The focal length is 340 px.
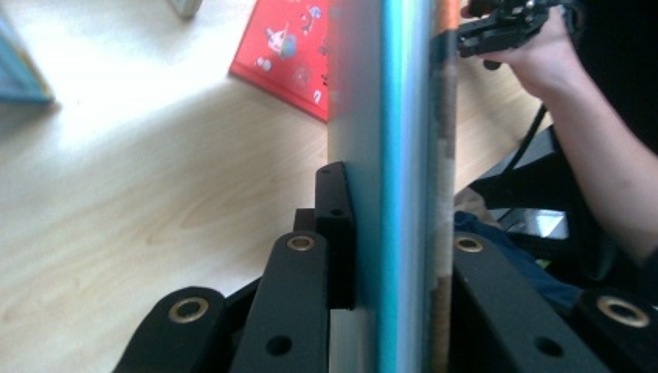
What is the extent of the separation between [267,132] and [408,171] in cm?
27.9

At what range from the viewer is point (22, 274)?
23.3 cm

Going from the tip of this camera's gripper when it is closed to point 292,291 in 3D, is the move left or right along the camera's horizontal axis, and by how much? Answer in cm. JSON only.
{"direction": "left", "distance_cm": 1.7}

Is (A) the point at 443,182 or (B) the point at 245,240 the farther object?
(B) the point at 245,240

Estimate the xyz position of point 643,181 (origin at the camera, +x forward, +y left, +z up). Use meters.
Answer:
(0.374, -0.352, 0.006)

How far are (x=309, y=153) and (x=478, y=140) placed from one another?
0.877 ft

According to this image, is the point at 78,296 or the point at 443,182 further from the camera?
the point at 78,296

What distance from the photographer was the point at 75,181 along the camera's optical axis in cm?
24.7

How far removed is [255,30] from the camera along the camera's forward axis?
0.308 meters

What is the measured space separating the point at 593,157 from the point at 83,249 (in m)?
0.520

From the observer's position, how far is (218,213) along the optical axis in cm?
29.8

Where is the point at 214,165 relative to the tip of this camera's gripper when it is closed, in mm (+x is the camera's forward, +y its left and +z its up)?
(185, 110, 20)

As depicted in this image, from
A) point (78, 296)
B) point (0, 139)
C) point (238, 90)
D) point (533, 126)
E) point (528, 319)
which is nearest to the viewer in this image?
point (528, 319)

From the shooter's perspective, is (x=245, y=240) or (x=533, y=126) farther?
(x=533, y=126)

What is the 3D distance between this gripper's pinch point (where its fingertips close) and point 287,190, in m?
0.226

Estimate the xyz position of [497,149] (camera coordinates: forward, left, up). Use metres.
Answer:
(0.495, -0.248, 0.054)

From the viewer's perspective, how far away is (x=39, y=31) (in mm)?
237

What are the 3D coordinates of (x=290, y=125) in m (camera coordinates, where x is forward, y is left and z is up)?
(0.332, 0.037, 0.060)

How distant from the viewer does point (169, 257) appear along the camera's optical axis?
27.9cm

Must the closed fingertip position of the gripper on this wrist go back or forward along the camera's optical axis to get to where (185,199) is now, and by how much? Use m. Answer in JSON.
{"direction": "forward", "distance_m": 0.174}

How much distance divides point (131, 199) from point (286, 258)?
24.4cm

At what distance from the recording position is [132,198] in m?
0.266

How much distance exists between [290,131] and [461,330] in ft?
0.947

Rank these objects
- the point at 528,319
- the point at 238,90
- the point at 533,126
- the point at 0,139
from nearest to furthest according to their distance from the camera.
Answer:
the point at 528,319
the point at 0,139
the point at 238,90
the point at 533,126

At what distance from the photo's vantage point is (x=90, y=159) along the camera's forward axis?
0.827 ft

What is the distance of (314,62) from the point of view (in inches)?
13.16

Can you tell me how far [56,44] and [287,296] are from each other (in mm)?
290
